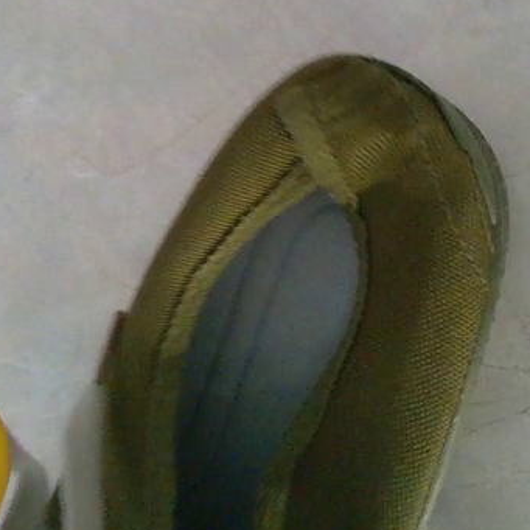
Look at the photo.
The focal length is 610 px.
The approach depth from the fingertips to the shoe located at (294,352) is about 7.2 centimeters.
The TCP must translate sideways to align with the shoe located at (294,352), by 0.3 centimeters to the left.
